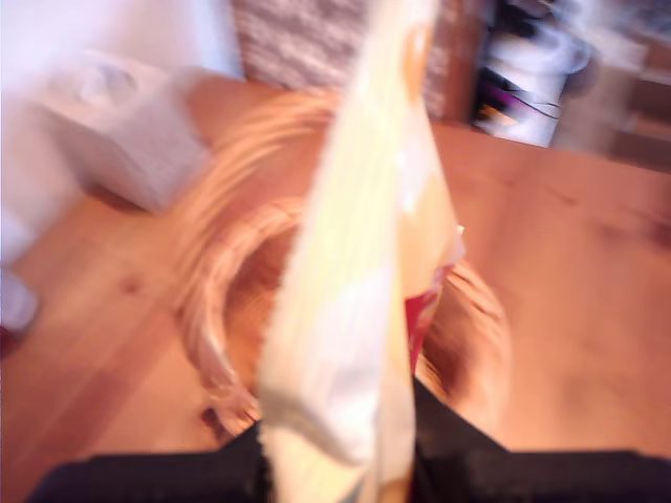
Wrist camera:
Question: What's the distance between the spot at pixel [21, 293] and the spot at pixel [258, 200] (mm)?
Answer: It comes to 253 mm.

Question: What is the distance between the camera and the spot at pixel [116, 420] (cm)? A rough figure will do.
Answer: It's 41 cm away.

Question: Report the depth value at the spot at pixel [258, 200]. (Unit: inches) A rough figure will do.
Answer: Roughly 21 in from the viewpoint.

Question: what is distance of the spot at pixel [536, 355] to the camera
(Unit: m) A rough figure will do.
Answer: I'd estimate 0.40 m.

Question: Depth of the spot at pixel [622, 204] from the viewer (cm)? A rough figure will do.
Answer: Roughly 48 cm.

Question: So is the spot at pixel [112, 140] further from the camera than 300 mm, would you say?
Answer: Yes

